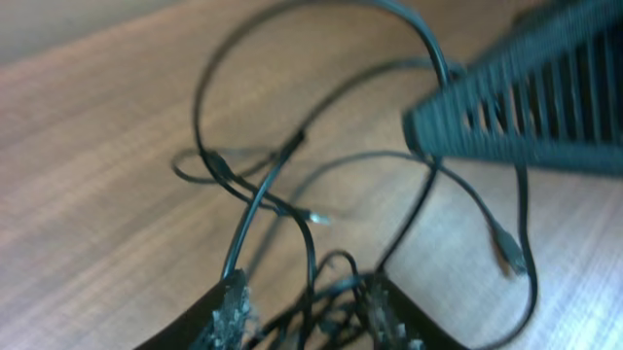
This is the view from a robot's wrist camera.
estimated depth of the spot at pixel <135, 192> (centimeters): 26
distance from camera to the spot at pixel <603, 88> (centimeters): 9
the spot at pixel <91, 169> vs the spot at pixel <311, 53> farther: spot at pixel <311, 53>
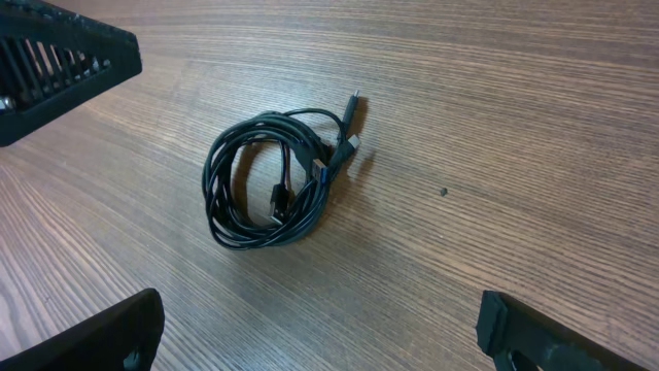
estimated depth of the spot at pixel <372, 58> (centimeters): 27
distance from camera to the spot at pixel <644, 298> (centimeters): 16
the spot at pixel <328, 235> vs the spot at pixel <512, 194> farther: spot at pixel <328, 235>
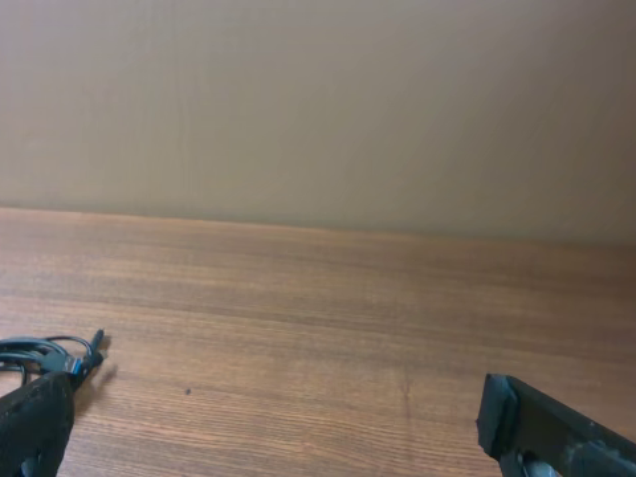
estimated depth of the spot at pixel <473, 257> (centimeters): 58
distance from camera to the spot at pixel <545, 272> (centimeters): 55
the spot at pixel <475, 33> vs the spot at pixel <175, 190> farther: spot at pixel <175, 190>
